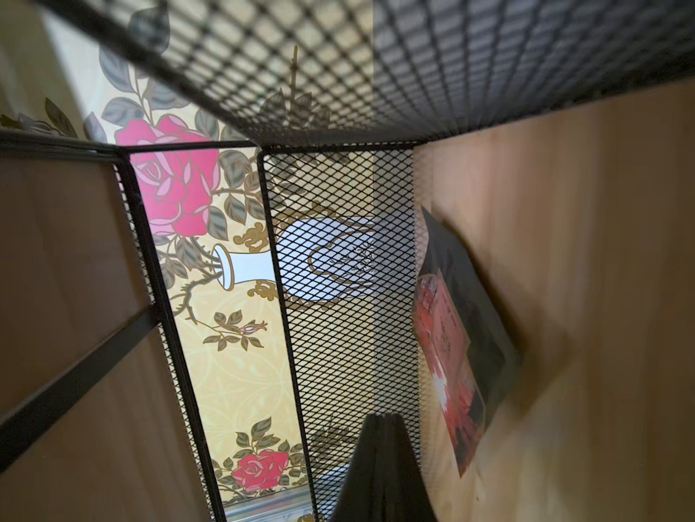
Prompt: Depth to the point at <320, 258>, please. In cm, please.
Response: That's 42.3 cm.

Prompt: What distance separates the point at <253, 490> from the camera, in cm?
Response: About 64.3 cm.

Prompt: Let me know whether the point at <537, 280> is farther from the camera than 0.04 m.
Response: yep

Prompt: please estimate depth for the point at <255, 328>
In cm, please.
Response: It's roughly 46.4 cm from the lens.

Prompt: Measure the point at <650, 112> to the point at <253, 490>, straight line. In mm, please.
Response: I'd say 803 mm.

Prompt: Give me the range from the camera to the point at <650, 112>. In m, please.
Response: That's 0.050 m.

